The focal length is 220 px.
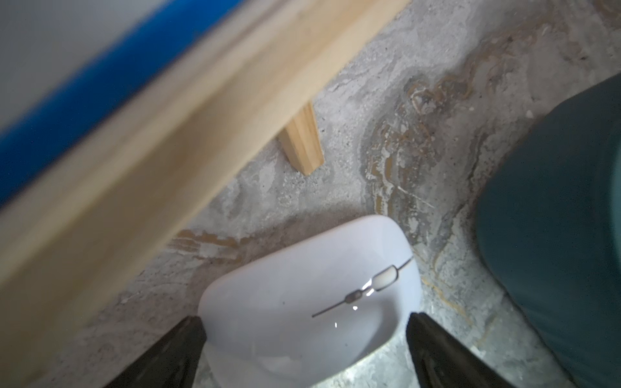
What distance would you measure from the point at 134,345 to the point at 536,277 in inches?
7.40

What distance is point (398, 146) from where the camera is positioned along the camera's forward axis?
0.133 metres

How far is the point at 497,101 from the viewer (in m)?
0.148

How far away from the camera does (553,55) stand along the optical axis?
0.160m

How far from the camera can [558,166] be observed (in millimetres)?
92

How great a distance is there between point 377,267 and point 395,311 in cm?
2.1

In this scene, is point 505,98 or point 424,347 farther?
point 505,98

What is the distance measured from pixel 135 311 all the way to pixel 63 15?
0.146 m

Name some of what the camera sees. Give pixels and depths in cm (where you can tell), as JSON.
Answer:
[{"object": "white mouse", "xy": [309, 295], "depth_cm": 9.1}, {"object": "wooden easel", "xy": [302, 144]}]

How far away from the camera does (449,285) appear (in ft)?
0.424

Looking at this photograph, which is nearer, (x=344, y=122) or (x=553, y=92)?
(x=344, y=122)

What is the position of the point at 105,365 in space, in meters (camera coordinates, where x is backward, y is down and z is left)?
(-0.100, 0.073, 0.092)

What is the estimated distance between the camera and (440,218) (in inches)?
5.22

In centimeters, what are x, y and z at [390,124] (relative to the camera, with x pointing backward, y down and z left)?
(-13.4, -4.2, -5.2)

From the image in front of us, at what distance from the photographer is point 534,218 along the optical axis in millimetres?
95

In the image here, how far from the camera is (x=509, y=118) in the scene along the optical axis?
148 millimetres

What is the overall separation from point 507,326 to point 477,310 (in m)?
0.023

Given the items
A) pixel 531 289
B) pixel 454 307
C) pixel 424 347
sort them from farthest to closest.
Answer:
1. pixel 454 307
2. pixel 531 289
3. pixel 424 347
